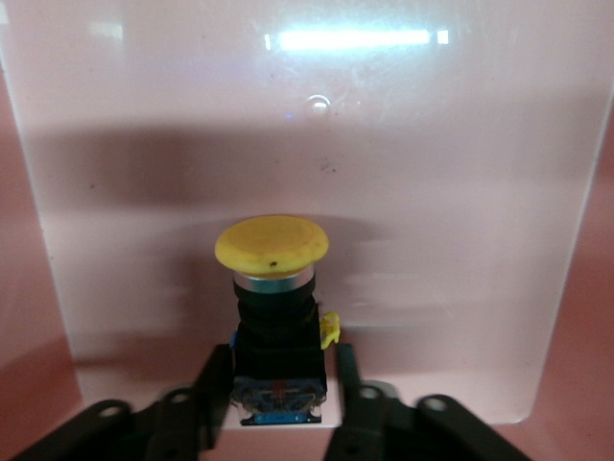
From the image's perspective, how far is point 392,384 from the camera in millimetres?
176

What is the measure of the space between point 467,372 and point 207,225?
0.451 ft

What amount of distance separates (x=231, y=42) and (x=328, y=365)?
139 mm

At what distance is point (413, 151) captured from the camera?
140 mm

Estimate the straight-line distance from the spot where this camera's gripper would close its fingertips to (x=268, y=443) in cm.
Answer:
4.8

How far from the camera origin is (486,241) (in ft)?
0.50

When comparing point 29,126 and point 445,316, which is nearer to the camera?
point 29,126

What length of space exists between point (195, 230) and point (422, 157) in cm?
9.3

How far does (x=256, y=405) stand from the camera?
0.462 feet

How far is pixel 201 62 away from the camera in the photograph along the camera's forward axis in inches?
5.04

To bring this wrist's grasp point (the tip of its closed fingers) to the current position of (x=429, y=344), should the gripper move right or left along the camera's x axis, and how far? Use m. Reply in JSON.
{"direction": "right", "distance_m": 0.066}

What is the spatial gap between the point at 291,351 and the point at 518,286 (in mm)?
103

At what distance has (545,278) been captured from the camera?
159 millimetres

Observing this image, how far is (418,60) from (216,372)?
0.441 ft

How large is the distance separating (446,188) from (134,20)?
4.97 inches

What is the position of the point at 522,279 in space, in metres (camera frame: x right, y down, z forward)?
(0.092, 0.020, 0.159)

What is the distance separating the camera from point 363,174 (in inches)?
5.60

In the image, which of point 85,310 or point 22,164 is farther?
point 85,310

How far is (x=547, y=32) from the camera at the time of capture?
0.418 feet

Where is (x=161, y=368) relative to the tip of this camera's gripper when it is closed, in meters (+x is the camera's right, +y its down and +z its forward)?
(-0.057, 0.003, 0.006)

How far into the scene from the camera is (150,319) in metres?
0.16

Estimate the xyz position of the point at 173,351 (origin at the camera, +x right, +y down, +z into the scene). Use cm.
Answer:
(-6.1, 5.4, 16.7)

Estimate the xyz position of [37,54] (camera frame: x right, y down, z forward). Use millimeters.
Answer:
(-93, -61, 126)

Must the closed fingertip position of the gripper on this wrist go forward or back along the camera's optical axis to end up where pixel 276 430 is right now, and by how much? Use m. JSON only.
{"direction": "forward", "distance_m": 0.023}
